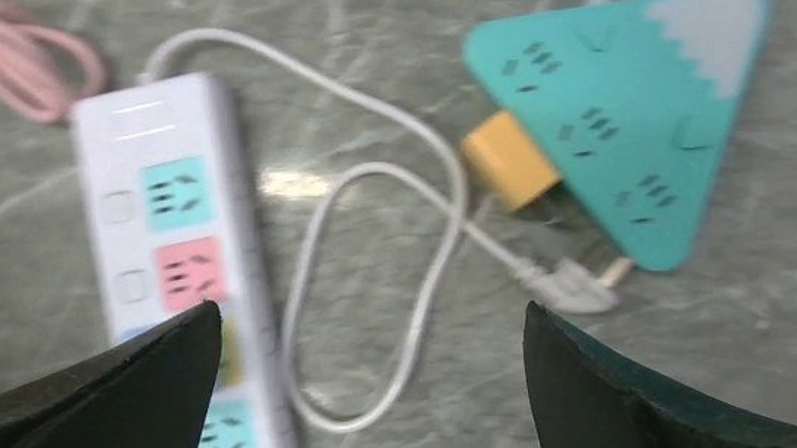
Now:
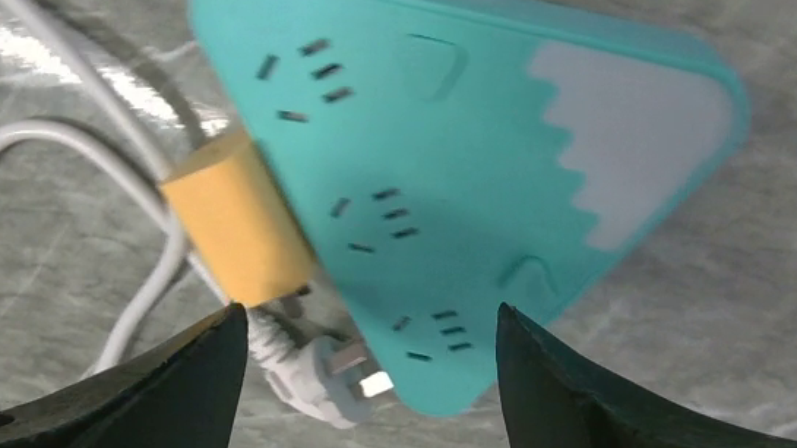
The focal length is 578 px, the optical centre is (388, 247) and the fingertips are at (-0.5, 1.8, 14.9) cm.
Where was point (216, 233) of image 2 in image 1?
[507, 155]
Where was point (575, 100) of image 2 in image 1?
[676, 22]
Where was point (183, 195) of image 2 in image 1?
[484, 139]
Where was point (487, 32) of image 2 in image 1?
[620, 8]
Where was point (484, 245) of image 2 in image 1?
[656, 121]
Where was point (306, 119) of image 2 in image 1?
[534, 87]
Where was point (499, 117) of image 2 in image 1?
[639, 46]
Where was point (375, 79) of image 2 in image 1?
[569, 52]
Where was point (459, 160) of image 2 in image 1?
[625, 77]
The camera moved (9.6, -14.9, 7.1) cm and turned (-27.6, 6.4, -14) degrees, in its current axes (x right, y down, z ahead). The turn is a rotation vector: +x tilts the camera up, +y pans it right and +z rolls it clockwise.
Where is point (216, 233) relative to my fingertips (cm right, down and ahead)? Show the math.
Match in image 1: (507, 155)
Lens distortion: small
With the camera's turn undone = (507, 155) rotated by (27.6, -6.4, 14) degrees = (519, -140)
Shift in y = -140 − 233 = -373 px
Pixels from centre = -140 − 247 = -387 px
Depth = (focal length × move down − pixels from centre × move ahead) ÷ shift = (578 × (-14.9) − (-387) × 7.1) ÷ (-373) = (-8612.2 − (-2747.7)) ÷ (-373) = -5864.5 ÷ (-373) = 15.7 cm
Right of the camera = (x − centre x) × depth ÷ focal length = (216 − 388) × 15.7 ÷ 578 = -4.7 cm
Down from the camera = (y − centre y) × depth ÷ focal length = (233 − 247) × 15.7 ÷ 578 = -0.4 cm
From the fingertips = (right, down, depth) − fingertips = (-4.7, -0.4, 15.7) − (-0.5, 1.8, 14.9) = (-4.2, -2.2, 0.8) cm
Would the fingertips close on that exact spot? no
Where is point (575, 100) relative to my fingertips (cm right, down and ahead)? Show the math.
Match in image 1: (676, 22)
Lens distortion: small
With the camera's turn undone = (676, 22) rotated by (27.6, -6.4, 14) degrees = (778, -267)
Shift in y = -267 − 100 = -367 px
Pixels from centre = -267 − 247 = -514 px
Depth = (focal length × move down − pixels from centre × move ahead) ÷ shift = (578 × (-14.9) − (-514) × 7.1) ÷ (-367) = (-8612.2 − (-3649.4)) ÷ (-367) = -4962.8 ÷ (-367) = 13.5 cm
Right of the camera = (x − centre x) × depth ÷ focal length = (575 − 388) × 13.5 ÷ 578 = 4.4 cm
Down from the camera = (y − centre y) × depth ÷ focal length = (100 − 247) × 13.5 ÷ 578 = -3.4 cm
From the fingertips = (right, down, depth) − fingertips = (4.4, -3.4, 13.5) − (-0.5, 1.8, 14.9) = (4.9, -5.2, -1.4) cm
Would the fingertips close on that exact spot? no
